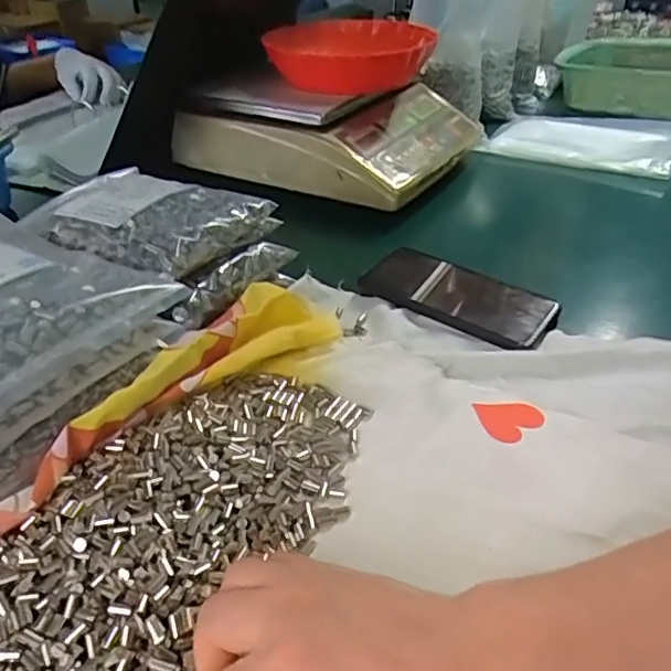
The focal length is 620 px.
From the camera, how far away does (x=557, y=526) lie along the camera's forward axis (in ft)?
1.146

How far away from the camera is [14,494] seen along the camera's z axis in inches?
13.81

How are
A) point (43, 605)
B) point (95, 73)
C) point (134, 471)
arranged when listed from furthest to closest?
point (95, 73), point (134, 471), point (43, 605)

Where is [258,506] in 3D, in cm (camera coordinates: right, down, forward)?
(-4.5, 9.9, 35.9)

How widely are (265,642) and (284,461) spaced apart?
156 millimetres

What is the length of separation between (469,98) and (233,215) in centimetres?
54.6

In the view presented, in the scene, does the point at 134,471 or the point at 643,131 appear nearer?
the point at 134,471

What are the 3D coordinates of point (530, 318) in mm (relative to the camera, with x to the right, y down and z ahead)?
(160, -14, 510)

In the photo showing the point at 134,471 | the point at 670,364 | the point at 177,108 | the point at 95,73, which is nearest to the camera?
the point at 134,471

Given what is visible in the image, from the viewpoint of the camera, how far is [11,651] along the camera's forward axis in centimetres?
27.8

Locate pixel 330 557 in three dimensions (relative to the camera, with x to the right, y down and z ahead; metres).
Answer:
(-0.003, 0.122, 0.340)

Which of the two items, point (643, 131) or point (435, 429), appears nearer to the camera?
point (435, 429)

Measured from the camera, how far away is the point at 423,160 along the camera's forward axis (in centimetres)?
72.0

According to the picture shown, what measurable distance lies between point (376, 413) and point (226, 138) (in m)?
0.444

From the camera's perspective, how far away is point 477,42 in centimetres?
91.1

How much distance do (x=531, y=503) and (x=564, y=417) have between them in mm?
83

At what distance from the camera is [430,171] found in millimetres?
701

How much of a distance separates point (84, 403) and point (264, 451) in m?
0.118

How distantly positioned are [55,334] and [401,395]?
225mm

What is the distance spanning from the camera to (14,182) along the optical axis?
2.576 feet

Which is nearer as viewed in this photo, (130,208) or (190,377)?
(190,377)

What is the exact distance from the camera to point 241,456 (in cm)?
38.4

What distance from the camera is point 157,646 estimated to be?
0.288 meters
